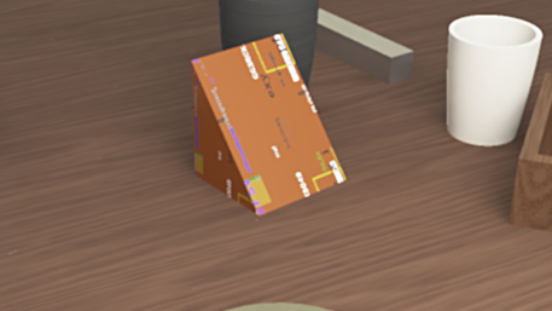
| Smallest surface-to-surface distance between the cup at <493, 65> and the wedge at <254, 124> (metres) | 0.097 m |
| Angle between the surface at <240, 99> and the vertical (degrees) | 40° |
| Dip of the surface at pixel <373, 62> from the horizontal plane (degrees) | 90° |
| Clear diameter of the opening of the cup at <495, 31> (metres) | 0.052 m |
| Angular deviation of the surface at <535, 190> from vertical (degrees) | 0° |
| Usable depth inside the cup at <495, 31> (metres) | 0.066 m |
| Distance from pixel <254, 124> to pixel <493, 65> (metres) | 0.159 m |
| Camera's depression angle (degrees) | 28° |
